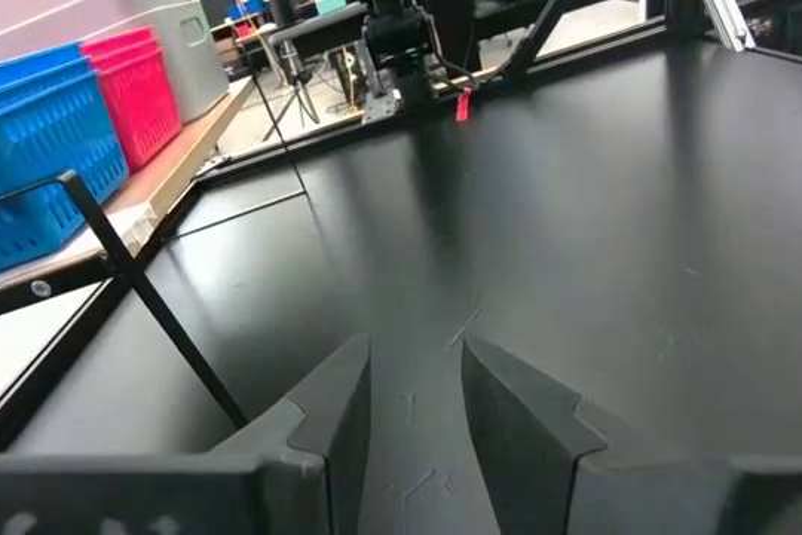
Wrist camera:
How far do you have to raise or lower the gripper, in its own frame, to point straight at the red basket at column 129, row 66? Up 0.078m.
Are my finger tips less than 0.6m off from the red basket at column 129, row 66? Yes.
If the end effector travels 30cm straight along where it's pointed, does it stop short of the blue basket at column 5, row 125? No.
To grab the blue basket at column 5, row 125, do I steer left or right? left
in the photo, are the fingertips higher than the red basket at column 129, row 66 No.
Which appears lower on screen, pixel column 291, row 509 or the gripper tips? Pixel column 291, row 509.
